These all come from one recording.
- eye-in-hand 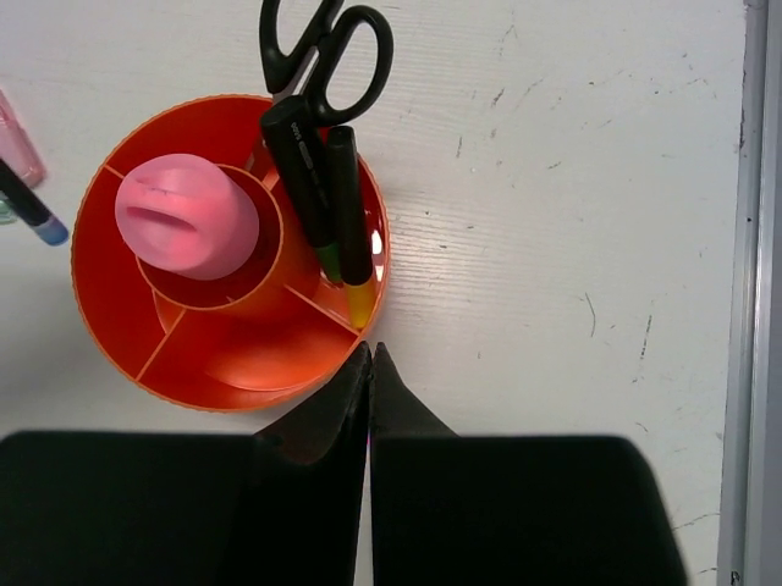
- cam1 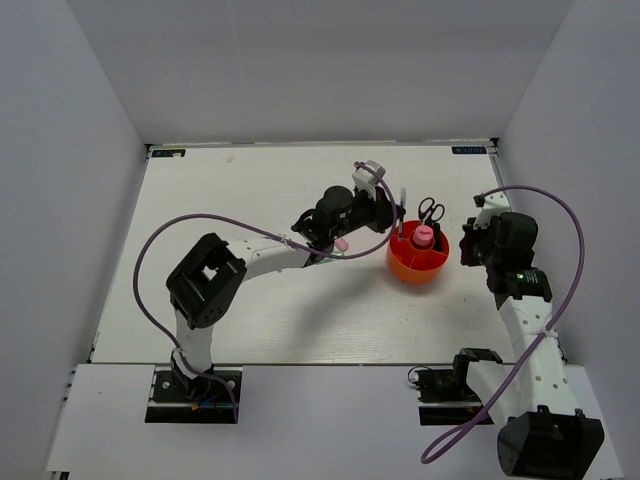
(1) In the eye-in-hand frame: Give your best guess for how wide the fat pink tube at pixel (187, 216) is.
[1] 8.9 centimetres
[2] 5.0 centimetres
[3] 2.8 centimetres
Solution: [2] 5.0 centimetres
